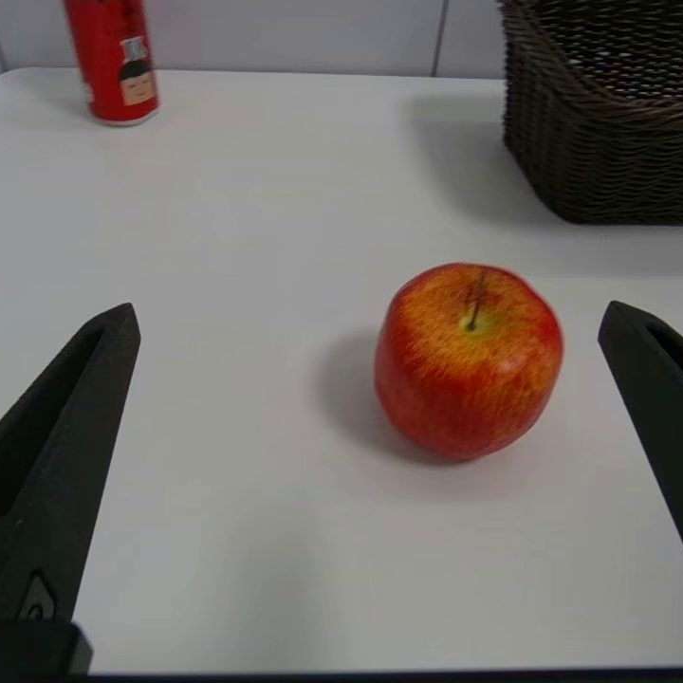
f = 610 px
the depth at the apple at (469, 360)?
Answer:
231 millimeters
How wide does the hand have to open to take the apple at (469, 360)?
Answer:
71 millimeters
